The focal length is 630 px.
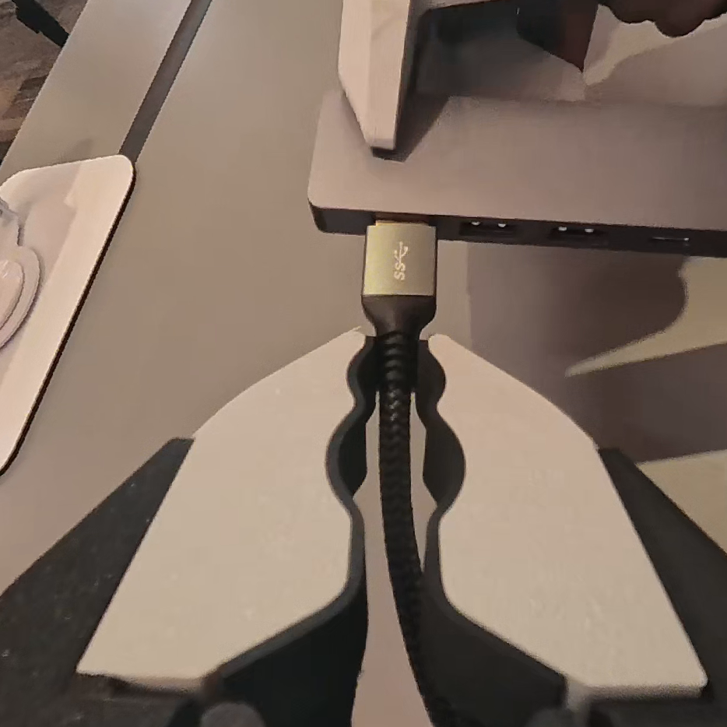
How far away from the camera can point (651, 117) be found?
13.5 centimetres

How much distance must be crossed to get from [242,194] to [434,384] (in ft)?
0.884

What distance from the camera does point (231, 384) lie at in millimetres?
298

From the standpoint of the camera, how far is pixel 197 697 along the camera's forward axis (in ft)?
0.202

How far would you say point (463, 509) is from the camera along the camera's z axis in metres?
0.082

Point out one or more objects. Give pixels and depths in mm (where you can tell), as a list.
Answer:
- metal-sleeved USB plug (398, 272): 129 mm
- braided cable (402, 491)

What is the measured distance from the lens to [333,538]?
7.8 cm

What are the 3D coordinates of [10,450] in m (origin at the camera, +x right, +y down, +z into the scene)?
(-0.194, 0.050, 0.360)

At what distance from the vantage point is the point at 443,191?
13.3 cm

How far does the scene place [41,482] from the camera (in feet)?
1.117

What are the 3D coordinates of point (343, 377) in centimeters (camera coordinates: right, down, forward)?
(-0.3, 0.3, 11.0)

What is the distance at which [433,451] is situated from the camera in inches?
4.07
